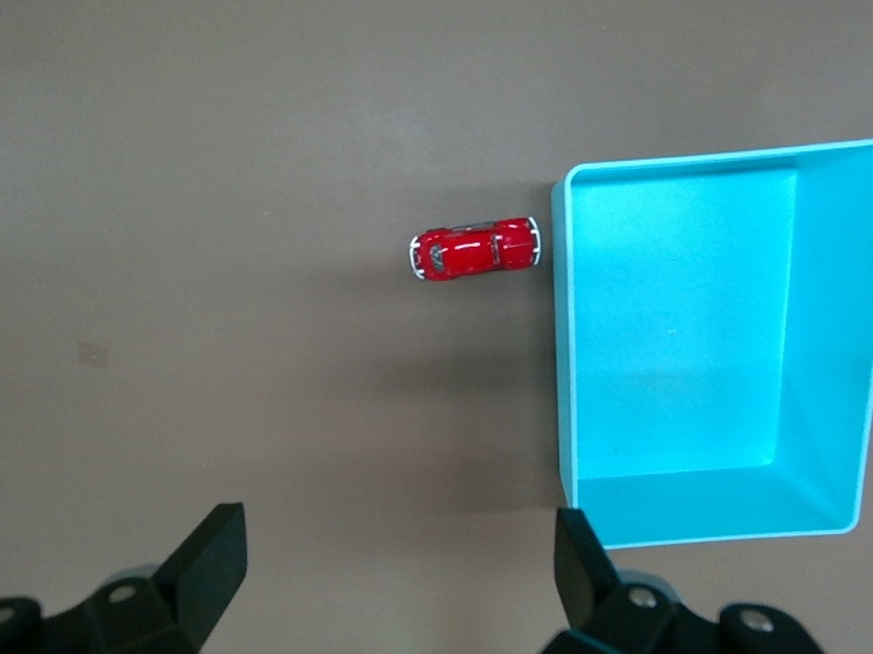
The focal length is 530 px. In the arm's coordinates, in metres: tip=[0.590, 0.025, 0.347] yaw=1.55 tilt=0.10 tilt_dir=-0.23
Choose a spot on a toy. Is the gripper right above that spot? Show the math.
Toy: at (476, 248)
Going straight down, the gripper lands at: (432, 314)
Offset right in the picture ≈ 0.041 m
Offset up in the picture ≈ 0.064 m
Picture right, in the arm's axes = (cos(yaw), sin(yaw)) = (cos(1.55), sin(1.55)) = (0.021, 1.000)
Picture up, in the arm's axes = (-sin(yaw), cos(yaw)) = (-1.000, 0.021)
Move = offset right × picture right + offset up × picture up = 0.041 × (0.021, 1.000) + 0.064 × (-1.000, 0.021) = (-0.063, 0.042) m
New position = tip + move = (0.590, 0.025) + (-0.063, 0.042) = (0.527, 0.067) m
Distance to move = √((-0.063)² + 0.042²) = 0.076 m
Lined up (within 0.02 m)? 0.076 ≥ 0.02, so no
